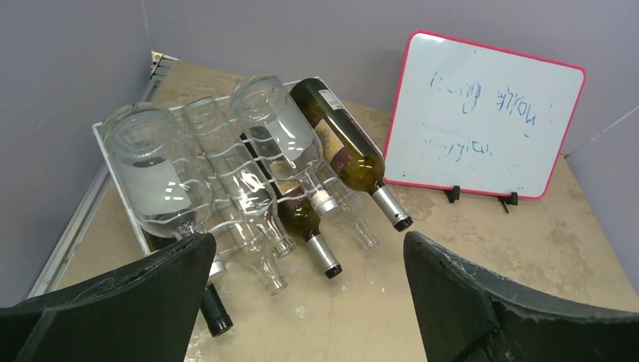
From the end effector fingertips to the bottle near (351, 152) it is 35 cm.
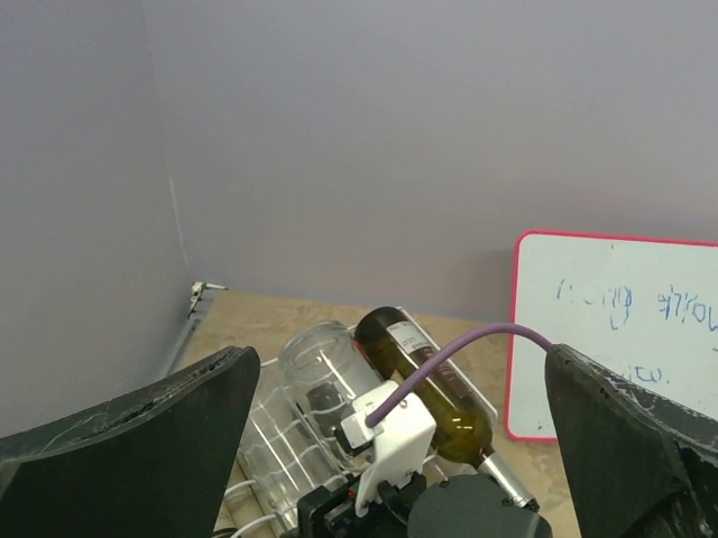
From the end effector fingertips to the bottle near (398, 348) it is 43 cm.
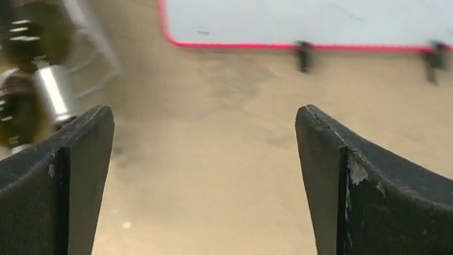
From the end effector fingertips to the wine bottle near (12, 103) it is 40 cm.
